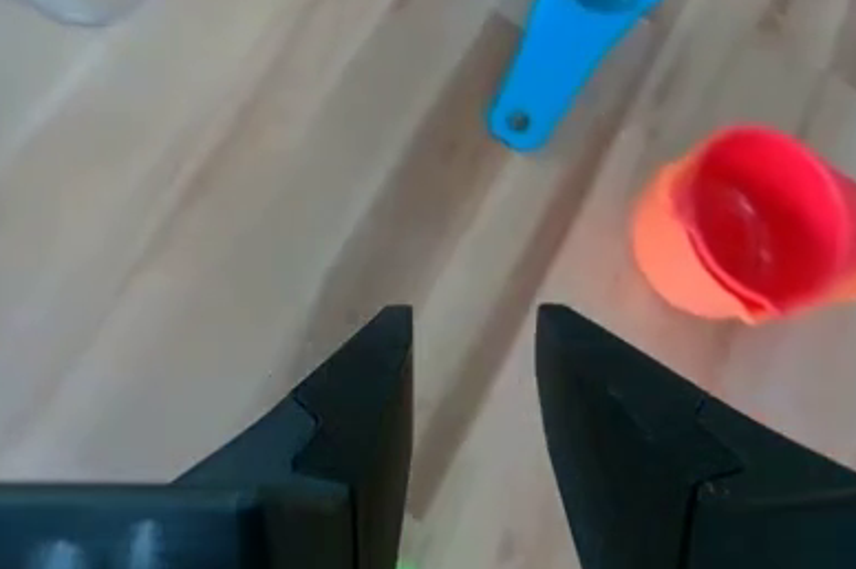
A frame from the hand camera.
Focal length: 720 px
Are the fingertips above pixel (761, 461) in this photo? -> Yes.
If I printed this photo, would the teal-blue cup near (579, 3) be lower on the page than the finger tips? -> No.
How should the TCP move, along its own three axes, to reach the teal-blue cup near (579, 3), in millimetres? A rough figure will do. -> The teal-blue cup near (579, 3) is 68 millimeters to the right, 34 millimeters up and 267 millimeters forward.
